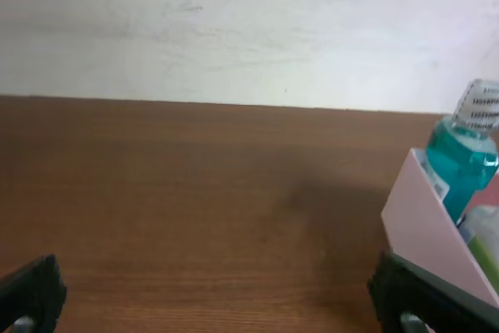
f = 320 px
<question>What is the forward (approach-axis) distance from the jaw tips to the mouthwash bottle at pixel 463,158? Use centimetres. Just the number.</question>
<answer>16.0</answer>
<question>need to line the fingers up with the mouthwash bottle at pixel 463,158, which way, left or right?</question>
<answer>right</answer>
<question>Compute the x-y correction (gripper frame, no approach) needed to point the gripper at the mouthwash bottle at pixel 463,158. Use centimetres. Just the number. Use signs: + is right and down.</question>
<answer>(19.7, 4.2)</answer>
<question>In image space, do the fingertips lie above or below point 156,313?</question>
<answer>above</answer>
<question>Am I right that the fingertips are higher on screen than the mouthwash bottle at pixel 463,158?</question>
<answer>no</answer>
